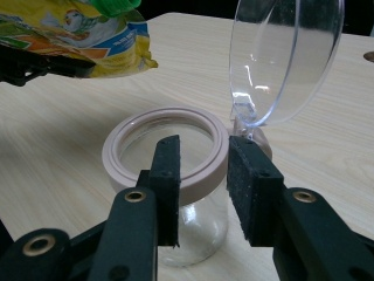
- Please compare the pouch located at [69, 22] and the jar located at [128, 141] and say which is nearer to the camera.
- It's the pouch.
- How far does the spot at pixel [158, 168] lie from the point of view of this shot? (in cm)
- 8.0 centimetres from the camera.
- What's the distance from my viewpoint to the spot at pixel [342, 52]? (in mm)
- Roughly 430 millimetres.
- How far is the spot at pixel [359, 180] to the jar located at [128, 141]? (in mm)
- That's roughly 209 millimetres.
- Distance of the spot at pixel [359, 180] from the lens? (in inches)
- Roughly 9.2 inches from the viewpoint.
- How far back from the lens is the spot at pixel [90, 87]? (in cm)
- Maybe 42.8 centimetres.
